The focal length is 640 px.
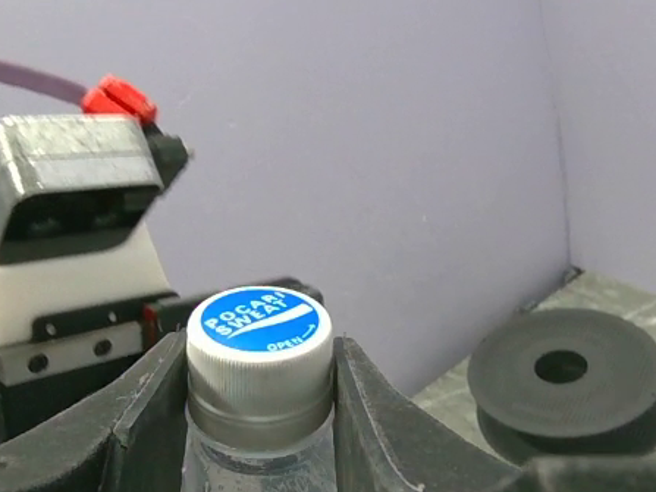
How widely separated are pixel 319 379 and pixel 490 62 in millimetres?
730

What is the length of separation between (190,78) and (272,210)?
16.0 centimetres

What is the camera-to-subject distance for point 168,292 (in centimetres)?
21.0

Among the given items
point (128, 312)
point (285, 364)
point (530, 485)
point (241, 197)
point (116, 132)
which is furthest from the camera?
point (241, 197)

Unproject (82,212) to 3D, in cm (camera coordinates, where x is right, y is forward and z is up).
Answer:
(-6.7, 16.9, 0.9)

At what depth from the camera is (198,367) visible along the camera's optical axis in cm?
12.1

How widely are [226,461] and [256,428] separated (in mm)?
11

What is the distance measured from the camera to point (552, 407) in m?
0.657

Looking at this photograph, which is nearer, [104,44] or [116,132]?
[116,132]

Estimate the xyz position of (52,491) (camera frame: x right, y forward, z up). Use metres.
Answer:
(-0.027, 0.060, -0.024)

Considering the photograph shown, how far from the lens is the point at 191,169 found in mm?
619

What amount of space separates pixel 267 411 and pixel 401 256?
2.205 feet

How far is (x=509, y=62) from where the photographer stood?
0.798 m

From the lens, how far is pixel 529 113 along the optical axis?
83.7 cm

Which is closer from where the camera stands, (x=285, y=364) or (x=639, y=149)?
(x=285, y=364)

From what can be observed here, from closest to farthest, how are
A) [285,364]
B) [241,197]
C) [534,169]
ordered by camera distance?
[285,364] → [241,197] → [534,169]

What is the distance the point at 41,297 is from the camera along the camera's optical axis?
0.183m

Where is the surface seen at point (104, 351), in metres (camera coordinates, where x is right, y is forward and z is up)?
(-0.070, 0.194, -0.033)

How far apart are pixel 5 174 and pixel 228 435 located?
9.0 cm

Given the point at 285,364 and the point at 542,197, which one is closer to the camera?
the point at 285,364

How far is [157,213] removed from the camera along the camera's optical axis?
2.001 ft

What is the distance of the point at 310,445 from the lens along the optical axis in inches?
4.95

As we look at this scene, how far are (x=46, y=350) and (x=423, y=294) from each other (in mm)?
669
